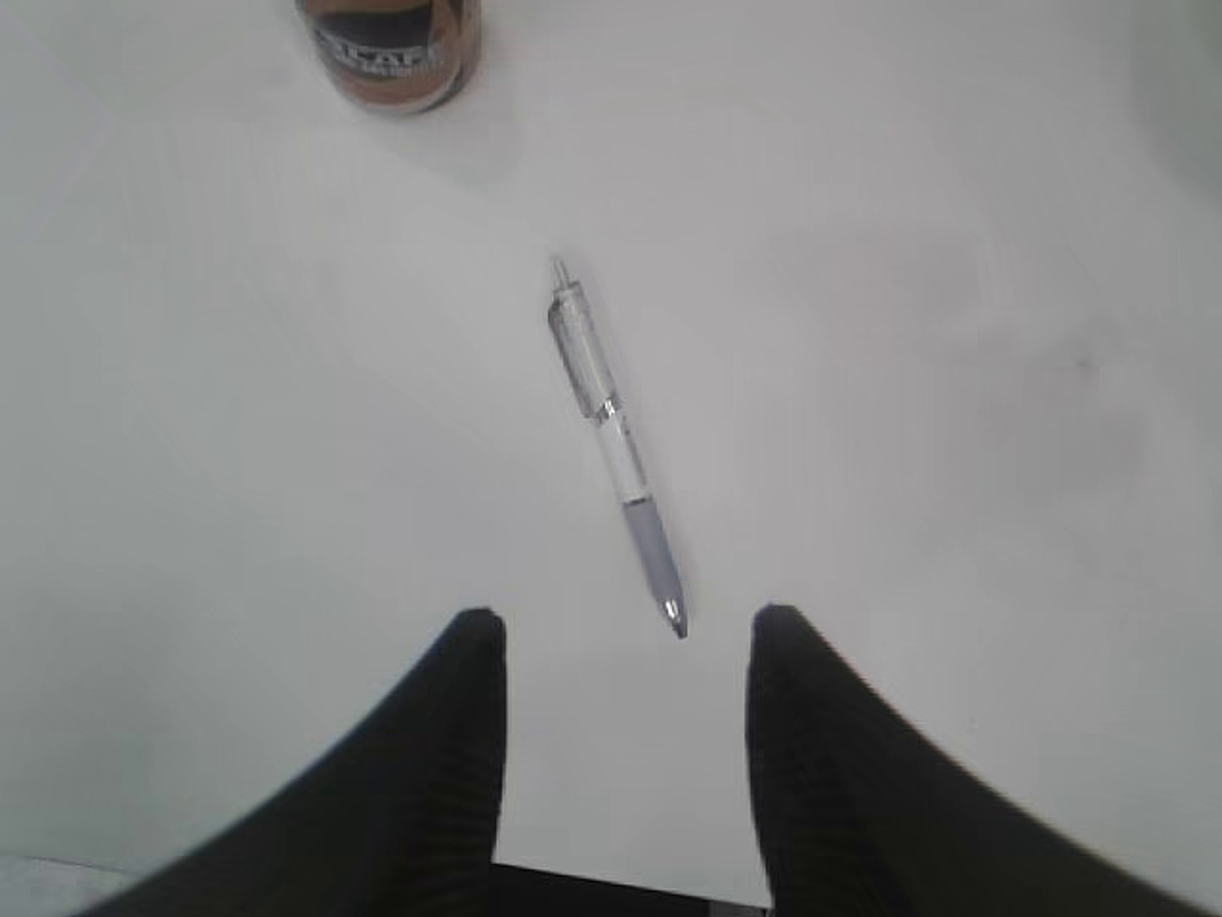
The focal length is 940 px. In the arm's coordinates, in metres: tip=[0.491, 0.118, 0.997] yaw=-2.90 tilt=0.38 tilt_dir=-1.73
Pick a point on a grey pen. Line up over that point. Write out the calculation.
Grey pen: pixel (569, 319)
Spot straight below the gripper: (523, 500)
Error right in the image ~ 0.017 m
Error up in the image ~ 0.067 m
Image right, in the arm's axes = (cos(yaw), sin(yaw)) = (cos(-2.90), sin(-2.90)) = (-0.971, -0.239)
Image up, in the arm's axes = (-sin(yaw), cos(yaw)) = (0.239, -0.971)
Move = error right * image right + error up * image up = 0.017 * (-0.971, -0.239) + 0.067 * (0.239, -0.971) = (0.000, -0.069) m
Target = tip + move = (0.491, 0.118) + (0.000, -0.069) = (0.491, 0.049) m
Length of the move = sqrt(0.000**2 + (-0.069)**2) = 0.069 m
Lined up before the move (within 0.02 m)? 0.069 >= 0.02, so no
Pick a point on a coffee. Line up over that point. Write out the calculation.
Coffee: pixel (401, 56)
Spot straight below the gripper: (523, 500)
Error right in the image ~ -0.041 m
Error up in the image ~ 0.139 m
Image right, in the arm's axes = (cos(yaw), sin(yaw)) = (cos(-2.90), sin(-2.90)) = (-0.971, -0.239)
Image up, in the arm's axes = (-sin(yaw), cos(yaw)) = (0.239, -0.971)
Move = error right * image right + error up * image up = -0.041 * (-0.971, -0.239) + 0.139 * (0.239, -0.971) = (0.073, -0.125) m
Target = tip + move = (0.491, 0.118) + (0.073, -0.125) = (0.564, -0.007) m
Length of the move = sqrt(0.073**2 + (-0.125)**2) = 0.145 m
Lined up before the move (within 0.02 m)? 0.145 >= 0.02, so no
